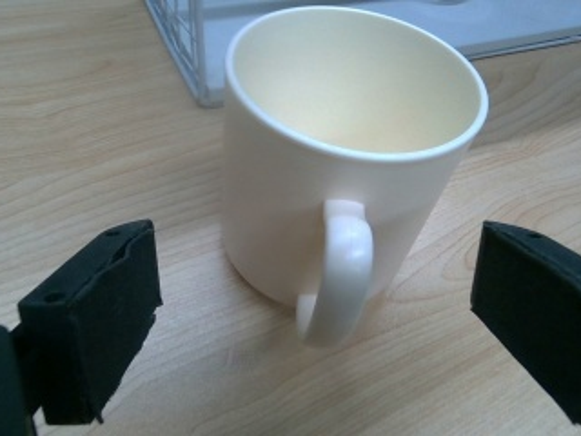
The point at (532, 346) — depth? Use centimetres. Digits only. 7.8
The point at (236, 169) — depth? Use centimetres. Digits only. 12.8
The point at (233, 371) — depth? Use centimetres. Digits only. 15.0
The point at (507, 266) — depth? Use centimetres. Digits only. 8.5
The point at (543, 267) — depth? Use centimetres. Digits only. 7.5
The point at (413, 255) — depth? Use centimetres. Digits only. 19.5
